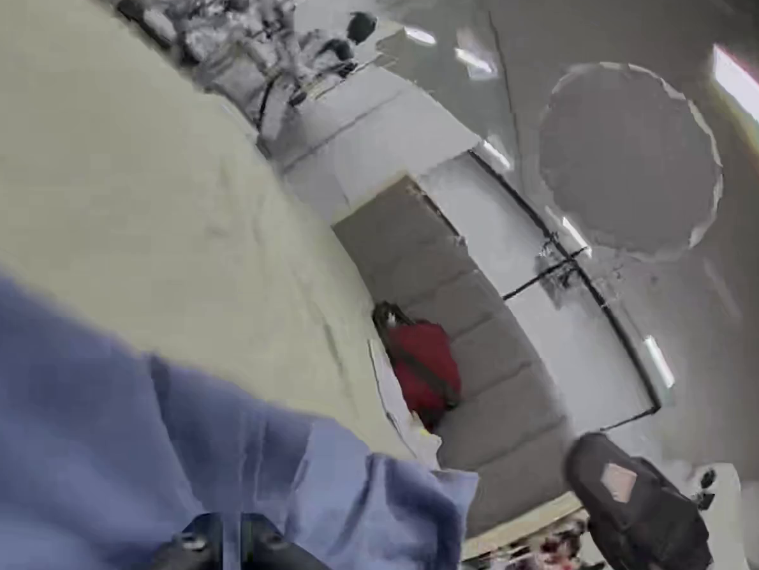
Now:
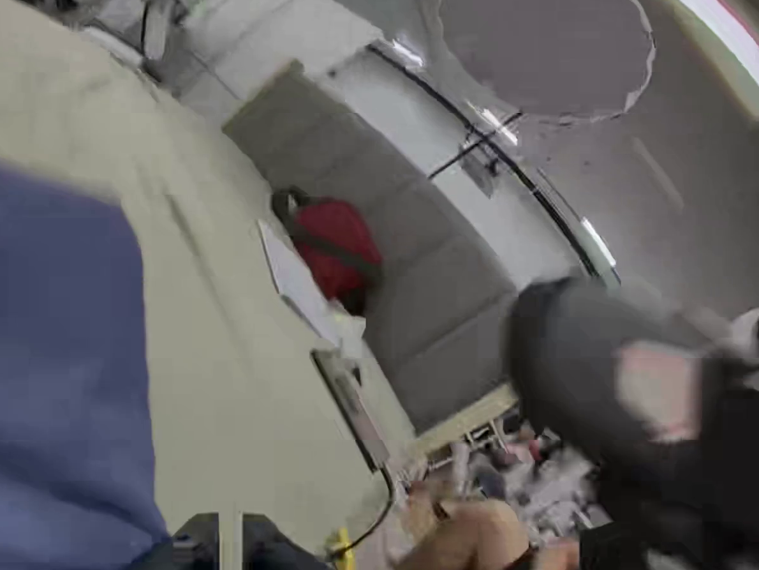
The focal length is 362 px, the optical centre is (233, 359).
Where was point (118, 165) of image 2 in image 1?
[295, 292]
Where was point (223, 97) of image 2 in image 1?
[326, 185]
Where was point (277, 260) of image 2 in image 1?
[381, 375]
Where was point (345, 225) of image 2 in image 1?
[434, 345]
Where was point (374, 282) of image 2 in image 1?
[450, 398]
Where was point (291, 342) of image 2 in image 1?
[389, 447]
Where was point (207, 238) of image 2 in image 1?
[344, 358]
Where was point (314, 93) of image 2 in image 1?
[422, 209]
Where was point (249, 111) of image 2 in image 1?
[359, 215]
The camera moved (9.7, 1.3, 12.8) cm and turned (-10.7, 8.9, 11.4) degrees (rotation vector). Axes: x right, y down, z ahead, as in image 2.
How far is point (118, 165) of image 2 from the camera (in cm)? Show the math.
Same point in image 1: (295, 292)
Lens distortion: too large to triangulate
Depth: about 31.5 cm
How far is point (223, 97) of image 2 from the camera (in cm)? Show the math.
Same point in image 1: (326, 185)
Lens distortion: too large to triangulate
Depth: about 239.9 cm
